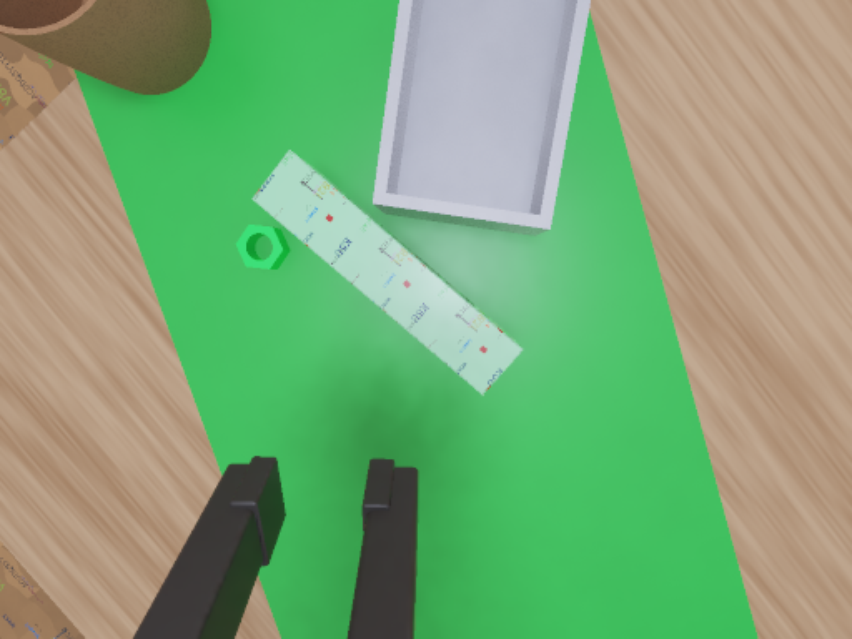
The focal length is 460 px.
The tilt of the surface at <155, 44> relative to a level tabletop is 86 degrees.
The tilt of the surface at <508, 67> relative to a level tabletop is 0 degrees.
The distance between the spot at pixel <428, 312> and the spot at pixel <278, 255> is 4.1 in.
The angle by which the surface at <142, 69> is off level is 86 degrees.
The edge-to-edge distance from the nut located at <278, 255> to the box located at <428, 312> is 0.4 in.
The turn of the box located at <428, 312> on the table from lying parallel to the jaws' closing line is 39 degrees.
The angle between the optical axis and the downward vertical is 7 degrees.
